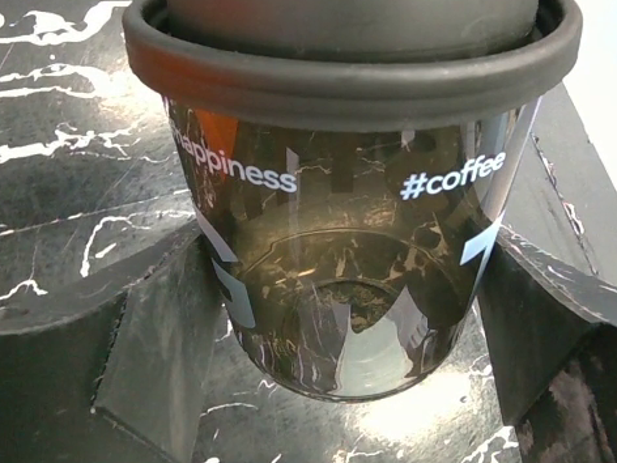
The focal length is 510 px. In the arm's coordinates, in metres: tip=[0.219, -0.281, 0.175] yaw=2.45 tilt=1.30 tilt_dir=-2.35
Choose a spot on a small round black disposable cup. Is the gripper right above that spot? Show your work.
Small round black disposable cup: at (349, 183)
Where the gripper would land: (354, 229)
Gap right in the picture ≈ -0.021 m
Gap up in the picture ≈ -0.012 m (measured parallel to the ground, though from here the point appears above the landing spot)
Picture right, in the arm's axes = (cos(yaw), sin(yaw)) = (cos(2.45), sin(2.45)) = (-0.770, 0.638)
Picture up, in the arm's axes = (-sin(yaw), cos(yaw)) = (-0.638, -0.770)
Move = gap right * picture right + gap up * picture up = -0.021 * (-0.770, 0.638) + (-0.012) * (-0.638, -0.770) = (0.024, -0.004) m
Goal = tip + move = (0.219, -0.281) + (0.024, -0.004) = (0.243, -0.285) m
Distance to move = sqrt(0.024^2 + (-0.004)^2) = 0.024 m
Lined up (within 0.02 m)? 0.024 >= 0.02, so no
